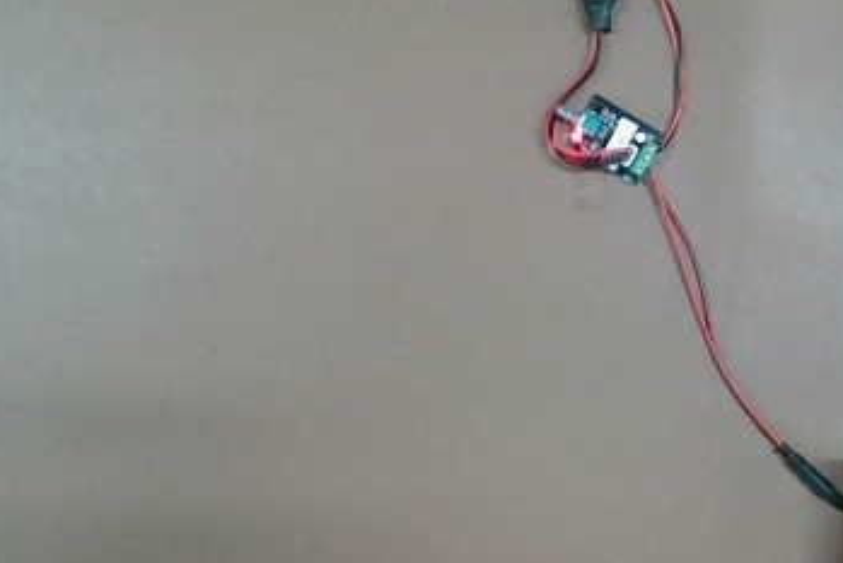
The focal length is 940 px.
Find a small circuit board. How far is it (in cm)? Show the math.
Pixel: (605, 126)
Edge pixels: (577, 117), (650, 160)
Size in the image = √((650 − 577)² + (160 − 117)²) = 85 px
Actual size ≈ 5.0 cm
Distance = focal length × actual size / size in the image = 940 × 5.0 / 85 = 55.3 cm
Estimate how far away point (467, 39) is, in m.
0.561
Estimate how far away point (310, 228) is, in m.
0.572
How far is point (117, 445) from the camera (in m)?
0.584
